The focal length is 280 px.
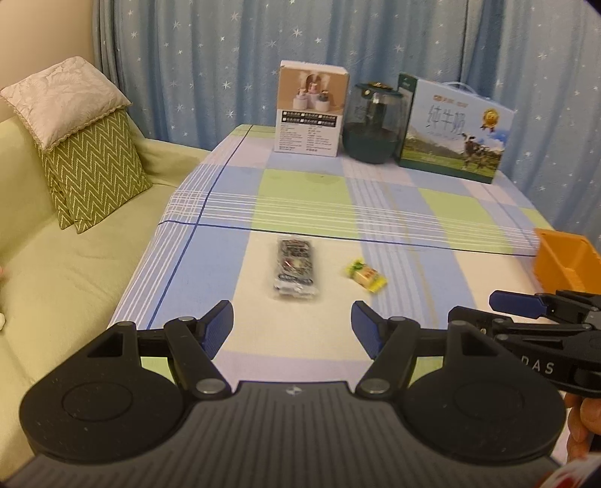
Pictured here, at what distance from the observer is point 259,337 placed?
0.256m

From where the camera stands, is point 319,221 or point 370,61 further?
point 370,61

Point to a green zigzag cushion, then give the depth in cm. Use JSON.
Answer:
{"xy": [92, 169], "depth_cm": 81.1}

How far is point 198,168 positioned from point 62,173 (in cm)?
68.1

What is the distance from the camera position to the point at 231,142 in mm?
604

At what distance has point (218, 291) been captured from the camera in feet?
0.965

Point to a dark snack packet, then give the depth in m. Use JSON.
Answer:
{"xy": [295, 268], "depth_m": 0.300}

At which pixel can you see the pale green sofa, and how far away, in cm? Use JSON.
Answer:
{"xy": [56, 285], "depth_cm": 63.0}

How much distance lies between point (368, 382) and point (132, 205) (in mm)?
1107

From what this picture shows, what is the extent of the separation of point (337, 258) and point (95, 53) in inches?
59.67

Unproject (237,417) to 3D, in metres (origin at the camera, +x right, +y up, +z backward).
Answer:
(-0.012, -0.038, -0.050)

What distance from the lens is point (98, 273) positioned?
0.699 metres

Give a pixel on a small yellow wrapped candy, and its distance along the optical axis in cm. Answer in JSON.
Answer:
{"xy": [365, 276], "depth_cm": 31.3}

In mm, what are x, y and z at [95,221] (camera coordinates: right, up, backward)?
(-734, 59, -858)

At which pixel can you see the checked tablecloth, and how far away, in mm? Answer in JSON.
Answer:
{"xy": [301, 195], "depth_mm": 450}

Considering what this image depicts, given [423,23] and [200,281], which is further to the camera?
[423,23]

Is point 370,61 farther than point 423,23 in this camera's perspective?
Yes

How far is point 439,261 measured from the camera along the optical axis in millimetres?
357

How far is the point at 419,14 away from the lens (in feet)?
1.867

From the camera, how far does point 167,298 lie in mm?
279

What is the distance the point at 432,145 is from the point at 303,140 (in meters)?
0.287

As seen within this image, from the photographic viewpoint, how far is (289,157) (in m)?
0.558
